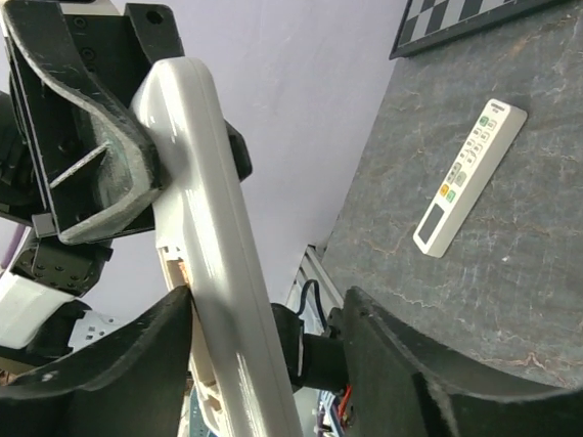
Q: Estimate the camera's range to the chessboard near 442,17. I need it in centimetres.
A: 50.0 cm
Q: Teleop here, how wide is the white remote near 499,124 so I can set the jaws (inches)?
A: 1.3 in
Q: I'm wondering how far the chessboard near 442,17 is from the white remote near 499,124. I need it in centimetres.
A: 20.6 cm
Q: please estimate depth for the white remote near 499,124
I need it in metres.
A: 0.367 m
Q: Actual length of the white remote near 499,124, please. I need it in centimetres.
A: 14.7 cm
